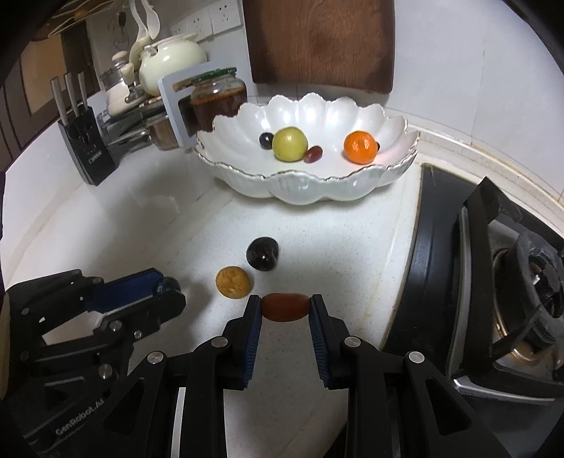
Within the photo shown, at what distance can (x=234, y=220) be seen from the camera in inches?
9.17

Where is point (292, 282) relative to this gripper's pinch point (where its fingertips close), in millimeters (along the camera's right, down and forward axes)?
(5, -3, 47)

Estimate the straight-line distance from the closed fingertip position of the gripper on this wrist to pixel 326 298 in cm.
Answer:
4.7

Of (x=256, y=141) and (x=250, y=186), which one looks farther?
(x=256, y=141)

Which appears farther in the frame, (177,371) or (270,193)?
(270,193)

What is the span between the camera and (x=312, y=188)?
0.169m

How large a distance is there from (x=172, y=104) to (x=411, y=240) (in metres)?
0.418

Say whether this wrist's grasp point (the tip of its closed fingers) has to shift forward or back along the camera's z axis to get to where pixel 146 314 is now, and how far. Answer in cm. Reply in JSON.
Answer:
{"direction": "back", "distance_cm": 3.5}

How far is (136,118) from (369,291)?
0.818 m

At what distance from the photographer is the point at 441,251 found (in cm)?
17.2

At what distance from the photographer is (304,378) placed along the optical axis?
0.415 ft

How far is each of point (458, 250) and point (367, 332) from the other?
131mm

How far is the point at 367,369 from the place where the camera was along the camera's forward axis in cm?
6.2

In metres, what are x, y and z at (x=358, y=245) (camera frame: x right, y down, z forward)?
(0.068, 0.002, 0.193)

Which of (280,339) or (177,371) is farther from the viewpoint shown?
(280,339)

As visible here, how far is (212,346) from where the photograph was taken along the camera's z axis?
0.075 metres

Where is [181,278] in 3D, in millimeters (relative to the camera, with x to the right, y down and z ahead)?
(-100, 35, 190)

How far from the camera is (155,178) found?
0.336 metres

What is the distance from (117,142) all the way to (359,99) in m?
0.598

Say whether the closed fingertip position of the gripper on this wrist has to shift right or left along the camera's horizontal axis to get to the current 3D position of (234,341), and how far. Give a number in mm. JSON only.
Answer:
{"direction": "left", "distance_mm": 22}

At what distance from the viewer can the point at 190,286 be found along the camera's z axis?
0.184 meters

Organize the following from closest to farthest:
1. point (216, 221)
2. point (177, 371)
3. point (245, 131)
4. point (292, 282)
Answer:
point (177, 371) < point (292, 282) < point (216, 221) < point (245, 131)

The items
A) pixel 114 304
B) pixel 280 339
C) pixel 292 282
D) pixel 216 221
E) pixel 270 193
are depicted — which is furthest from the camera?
pixel 216 221

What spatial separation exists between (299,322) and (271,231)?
0.097m

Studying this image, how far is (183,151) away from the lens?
39.3cm

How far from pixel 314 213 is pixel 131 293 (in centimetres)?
18.4

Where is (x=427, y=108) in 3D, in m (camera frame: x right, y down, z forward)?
(0.234, -0.221, 0.251)
